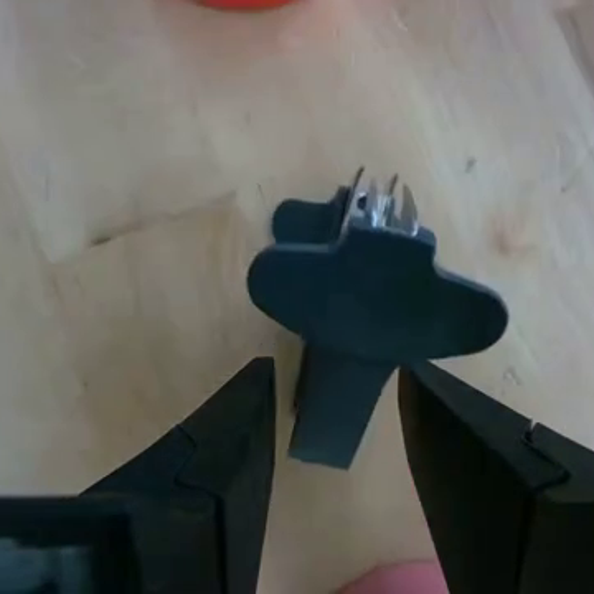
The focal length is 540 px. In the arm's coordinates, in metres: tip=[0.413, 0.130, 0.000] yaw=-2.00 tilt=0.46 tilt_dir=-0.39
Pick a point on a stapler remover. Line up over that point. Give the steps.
Stapler remover: at (372, 309)
Where the gripper would land: (352, 387)
Gap right in the image ≈ 0.001 m
Gap up in the image ≈ 0.014 m
Image right, in the arm's axes = (cos(yaw), sin(yaw)) = (cos(-2.00), sin(-2.00)) = (-0.416, -0.909)
Image up, in the arm's axes = (-sin(yaw), cos(yaw)) = (0.909, -0.416)
Move = gap right × image right + gap up × image up = 0.001 × (-0.416, -0.909) + 0.014 × (0.909, -0.416) = (0.012, -0.007) m
New position = tip + move = (0.413, 0.130) + (0.012, -0.007) = (0.425, 0.123) m
Length of the move = √(0.012² + (-0.007)²) = 0.014 m
Lined up before the move (within 0.02 m)? 0.014 < 0.02, so yes
